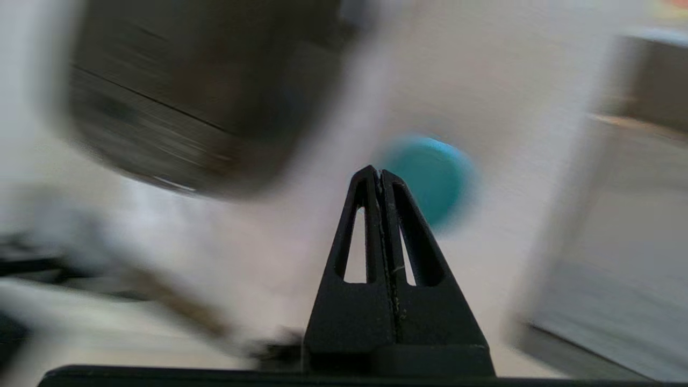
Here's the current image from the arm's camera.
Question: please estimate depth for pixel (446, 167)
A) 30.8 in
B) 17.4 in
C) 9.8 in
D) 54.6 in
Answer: B)

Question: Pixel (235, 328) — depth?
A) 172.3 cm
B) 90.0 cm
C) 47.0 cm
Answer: C)

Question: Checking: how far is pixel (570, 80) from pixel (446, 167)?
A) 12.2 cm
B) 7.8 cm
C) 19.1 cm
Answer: C)

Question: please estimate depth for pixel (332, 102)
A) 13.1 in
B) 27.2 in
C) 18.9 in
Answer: C)

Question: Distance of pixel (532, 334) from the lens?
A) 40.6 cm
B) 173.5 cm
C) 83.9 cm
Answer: A)

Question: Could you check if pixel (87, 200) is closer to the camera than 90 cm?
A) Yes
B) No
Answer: A)

